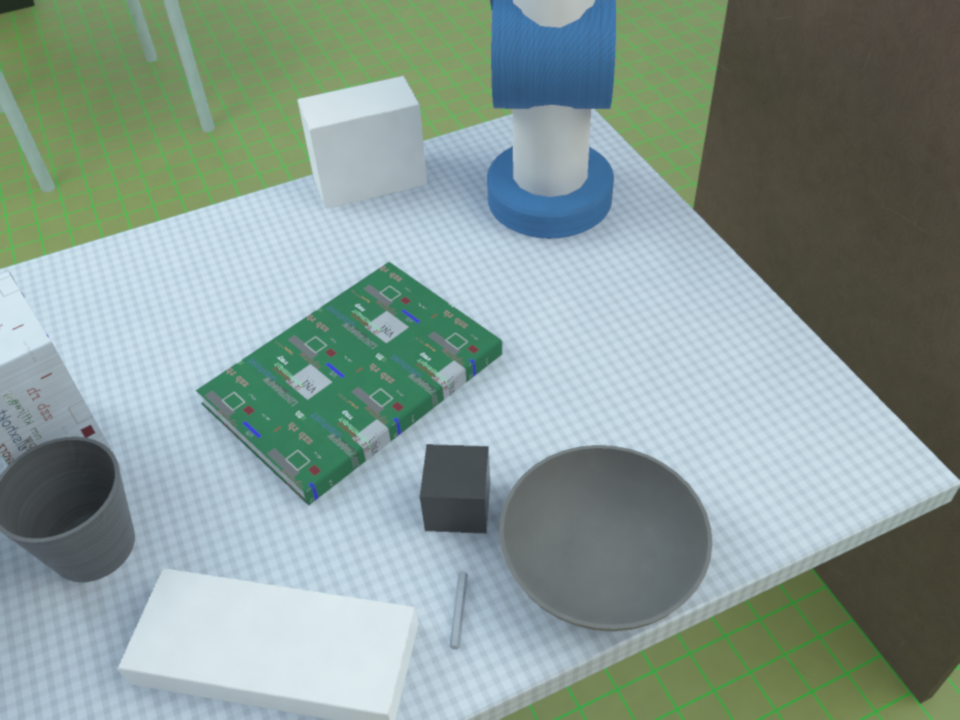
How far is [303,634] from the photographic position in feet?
2.125

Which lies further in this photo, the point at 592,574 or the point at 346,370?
the point at 346,370

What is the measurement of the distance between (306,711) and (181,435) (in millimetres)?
276

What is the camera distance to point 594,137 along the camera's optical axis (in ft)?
3.475

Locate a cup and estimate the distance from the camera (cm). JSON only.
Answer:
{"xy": [63, 502], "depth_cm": 72.9}

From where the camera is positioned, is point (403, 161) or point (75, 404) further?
point (403, 161)

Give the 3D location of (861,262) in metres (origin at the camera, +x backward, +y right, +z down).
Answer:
(-1.075, 0.433, -0.111)

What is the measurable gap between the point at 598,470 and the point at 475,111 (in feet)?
5.419

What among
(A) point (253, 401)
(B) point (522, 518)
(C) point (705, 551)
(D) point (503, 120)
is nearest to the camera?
(C) point (705, 551)

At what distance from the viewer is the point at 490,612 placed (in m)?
0.683

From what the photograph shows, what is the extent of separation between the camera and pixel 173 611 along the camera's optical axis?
0.663 meters

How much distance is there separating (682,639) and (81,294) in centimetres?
92.2

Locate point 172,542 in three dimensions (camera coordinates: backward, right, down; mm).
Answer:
(-731, -238, 141)

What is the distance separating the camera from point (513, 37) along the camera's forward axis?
32.12 inches

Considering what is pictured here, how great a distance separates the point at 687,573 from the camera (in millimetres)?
670

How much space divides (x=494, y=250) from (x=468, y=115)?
1365 mm

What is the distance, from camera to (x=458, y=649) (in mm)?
665

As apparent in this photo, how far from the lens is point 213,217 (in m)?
0.991
